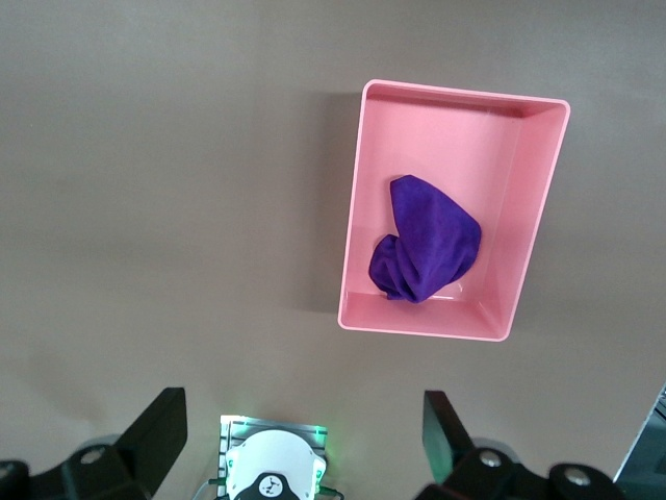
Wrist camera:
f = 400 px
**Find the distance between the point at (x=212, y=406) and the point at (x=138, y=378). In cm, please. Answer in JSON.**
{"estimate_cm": 13.8}

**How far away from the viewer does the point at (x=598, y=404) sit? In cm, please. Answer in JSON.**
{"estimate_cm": 71.9}

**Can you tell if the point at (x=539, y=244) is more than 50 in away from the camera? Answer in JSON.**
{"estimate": false}

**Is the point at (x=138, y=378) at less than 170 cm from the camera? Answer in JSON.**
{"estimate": true}

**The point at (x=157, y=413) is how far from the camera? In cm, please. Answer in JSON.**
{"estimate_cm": 12.8}

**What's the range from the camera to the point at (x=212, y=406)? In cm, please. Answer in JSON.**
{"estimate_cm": 72.5}

